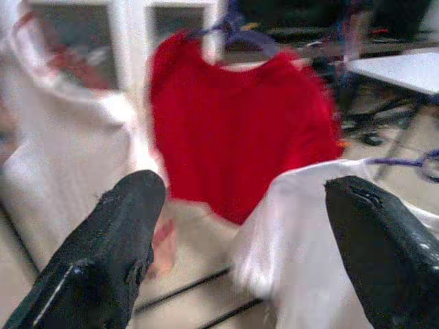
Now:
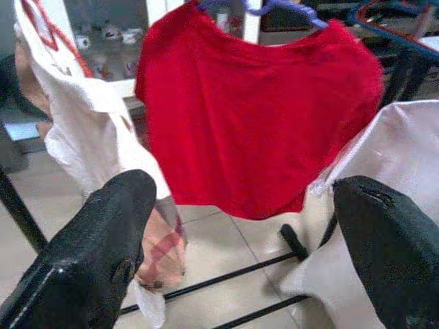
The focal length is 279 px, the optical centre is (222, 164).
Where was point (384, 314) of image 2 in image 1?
on the gripper
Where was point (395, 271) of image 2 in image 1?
on the gripper
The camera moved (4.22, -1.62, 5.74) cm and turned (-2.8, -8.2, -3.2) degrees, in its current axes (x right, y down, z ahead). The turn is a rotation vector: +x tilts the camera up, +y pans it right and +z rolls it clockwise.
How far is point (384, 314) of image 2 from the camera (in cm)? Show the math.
Match in image 1: it moves with the camera, so can't triangulate
Depth ~ 7.5 cm
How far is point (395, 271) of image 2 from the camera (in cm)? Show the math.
Match in image 1: it moves with the camera, so can't triangulate
Depth ~ 6.9 cm
